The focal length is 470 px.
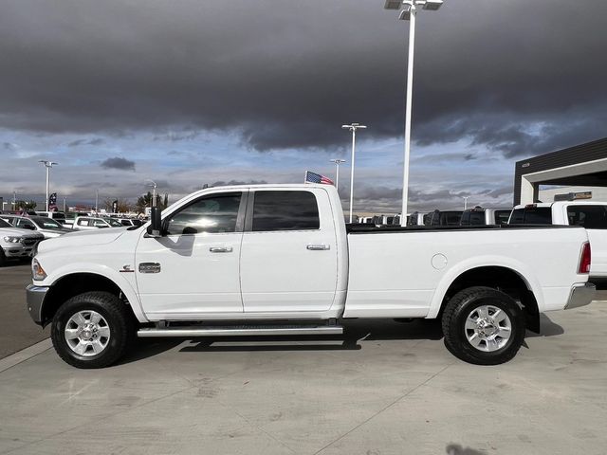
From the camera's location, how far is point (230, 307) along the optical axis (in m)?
5.16

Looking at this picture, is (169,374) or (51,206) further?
(51,206)

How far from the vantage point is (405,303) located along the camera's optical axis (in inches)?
206

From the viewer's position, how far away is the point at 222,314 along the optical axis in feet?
17.0

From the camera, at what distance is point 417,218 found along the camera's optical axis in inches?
848

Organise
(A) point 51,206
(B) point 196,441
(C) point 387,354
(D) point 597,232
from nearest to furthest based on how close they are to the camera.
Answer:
(B) point 196,441 < (C) point 387,354 < (D) point 597,232 < (A) point 51,206

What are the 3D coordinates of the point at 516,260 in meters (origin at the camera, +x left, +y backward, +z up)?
(-2.35, -5.18, -0.36)

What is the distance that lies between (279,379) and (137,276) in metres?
1.88

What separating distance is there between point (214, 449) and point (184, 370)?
1.82m

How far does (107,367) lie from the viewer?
5.18m

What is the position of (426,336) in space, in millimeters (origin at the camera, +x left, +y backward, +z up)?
(-1711, -6531, -1513)

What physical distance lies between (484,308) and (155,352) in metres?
3.93

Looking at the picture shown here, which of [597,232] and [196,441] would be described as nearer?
[196,441]

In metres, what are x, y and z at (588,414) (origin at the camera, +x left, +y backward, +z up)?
(-2.41, -3.97, -1.59)

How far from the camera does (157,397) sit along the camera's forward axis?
4371 millimetres

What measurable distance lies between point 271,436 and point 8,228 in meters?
15.1

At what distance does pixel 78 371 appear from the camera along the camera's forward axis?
5.11 meters

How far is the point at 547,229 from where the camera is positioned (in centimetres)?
524

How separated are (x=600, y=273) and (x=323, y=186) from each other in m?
7.76

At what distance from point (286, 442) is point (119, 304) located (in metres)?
2.58

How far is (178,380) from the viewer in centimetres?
482

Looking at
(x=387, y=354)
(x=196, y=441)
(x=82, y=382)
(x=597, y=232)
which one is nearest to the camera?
(x=196, y=441)

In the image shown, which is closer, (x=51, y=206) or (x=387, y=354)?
(x=387, y=354)
